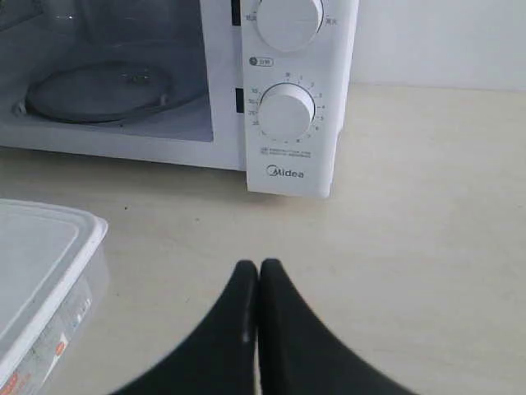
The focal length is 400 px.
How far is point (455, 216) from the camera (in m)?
0.397
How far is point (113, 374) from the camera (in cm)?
27.3
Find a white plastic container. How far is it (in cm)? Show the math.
Location: (53, 273)
Edge pixels: (54, 206), (54, 369)
Apparent span = 369 - 206 = 163 px
Physical span ≈ 11.5 cm
Depth = focal length * physical span / apparent span = 400 * 11.5 / 163 = 28.2 cm
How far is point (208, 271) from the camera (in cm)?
34.4
